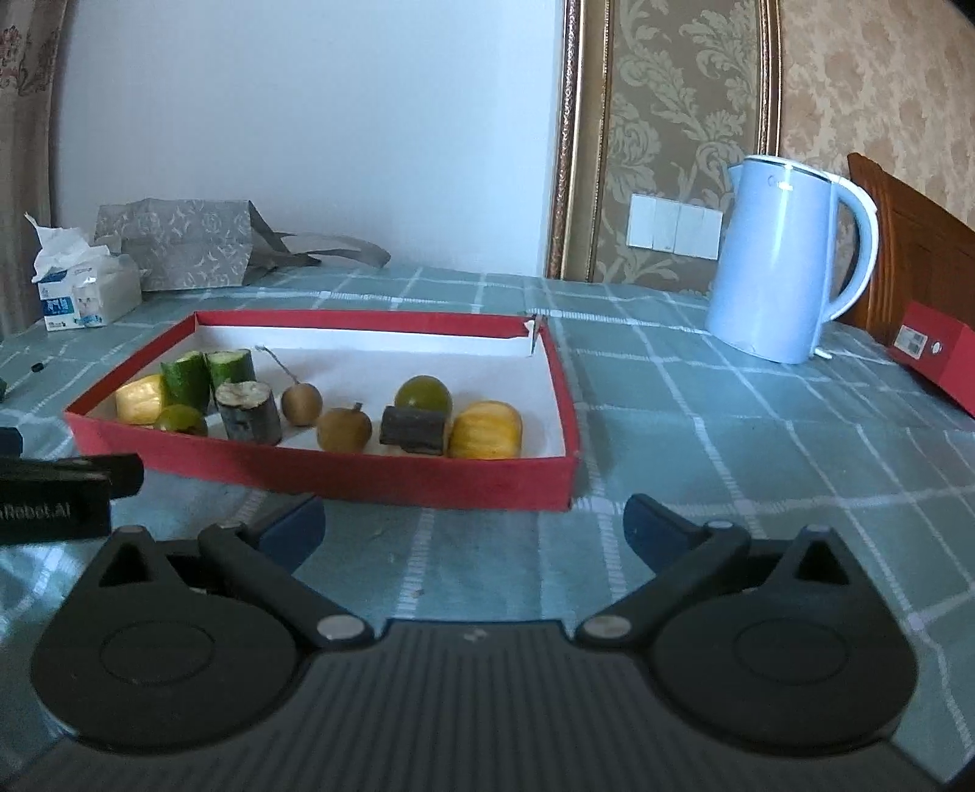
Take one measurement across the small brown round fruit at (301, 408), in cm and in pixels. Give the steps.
Real size ~ 2.7 cm
Edge pixels: (301, 382), (301, 426)
Apparent size = 426 - 382 = 44 px
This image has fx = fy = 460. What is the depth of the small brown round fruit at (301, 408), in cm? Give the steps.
Depth = focal length * real size / apparent size = 460 * 2.7 / 44 = 28.2 cm
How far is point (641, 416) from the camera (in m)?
0.314
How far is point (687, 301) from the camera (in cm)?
60.8
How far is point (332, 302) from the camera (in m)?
0.500
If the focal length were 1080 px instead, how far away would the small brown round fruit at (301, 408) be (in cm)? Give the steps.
Depth = focal length * real size / apparent size = 1080 * 2.7 / 44 = 66.3 cm
